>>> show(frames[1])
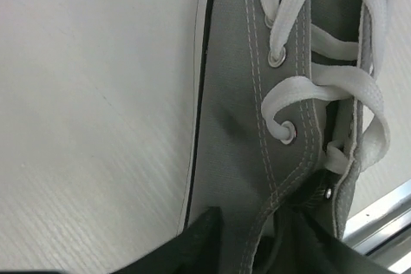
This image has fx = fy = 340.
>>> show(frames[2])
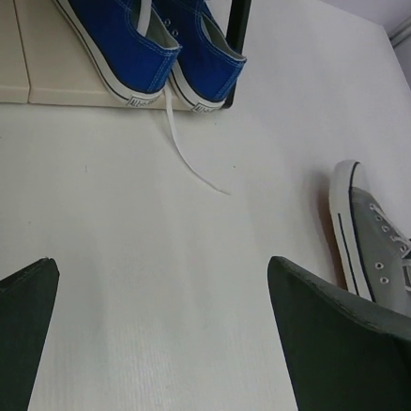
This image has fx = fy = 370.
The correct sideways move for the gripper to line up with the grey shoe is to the right.
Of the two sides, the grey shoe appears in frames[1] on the right.
